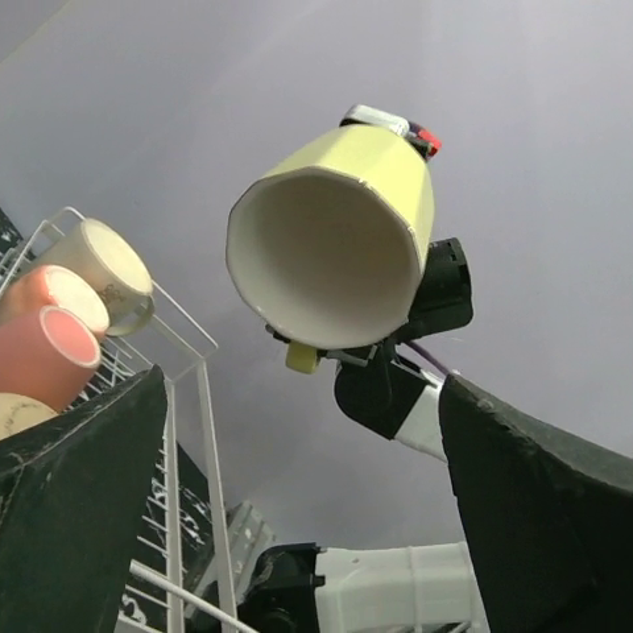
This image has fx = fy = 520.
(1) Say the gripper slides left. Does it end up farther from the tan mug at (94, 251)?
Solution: No.
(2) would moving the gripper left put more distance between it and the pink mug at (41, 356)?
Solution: No.
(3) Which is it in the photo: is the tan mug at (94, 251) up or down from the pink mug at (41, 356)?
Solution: up
